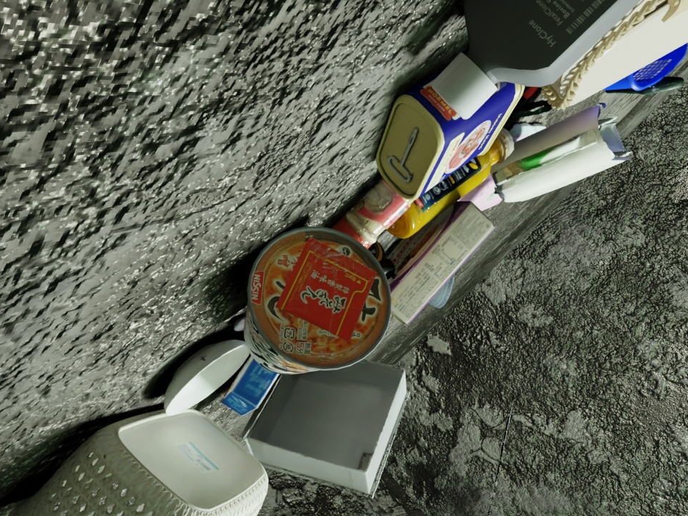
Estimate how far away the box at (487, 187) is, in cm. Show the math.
Edges: (538, 123), (476, 206)
Real size parallel to the image plane ≈ 15.2 cm
Size in pixels = √((538 - 476)² + (206 - 123)²) = 104 px
Focal length ≈ 660 px
Depth = focal length · real size / size in pixels = 660 · 15.2 / 104 = 96.5 cm
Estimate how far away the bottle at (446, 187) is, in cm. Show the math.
Edges: (393, 236), (514, 138)
Real size parallel to the image plane ≈ 16.7 cm
Size in pixels = √((514 - 393)² + (236 - 138)²) = 156 px
Depth = focal length · real size / size in pixels = 660 · 16.7 / 156 = 70.7 cm
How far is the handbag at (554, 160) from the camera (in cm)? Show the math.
Edges: (494, 185), (617, 129)
Real size parallel to the image plane ≈ 16.0 cm
Size in pixels = √((617 - 494)² + (185 - 129)²) = 135 px
Depth = focal length · real size / size in pixels = 660 · 16.0 / 135 = 78.2 cm
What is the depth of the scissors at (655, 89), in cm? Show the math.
Edges: (517, 109), (683, 79)
Real size parallel to the image plane ≈ 20.4 cm
Size in pixels = √((683 - 517)² + (109 - 79)²) = 169 px
Depth = focal length · real size / size in pixels = 660 · 20.4 / 169 = 79.7 cm
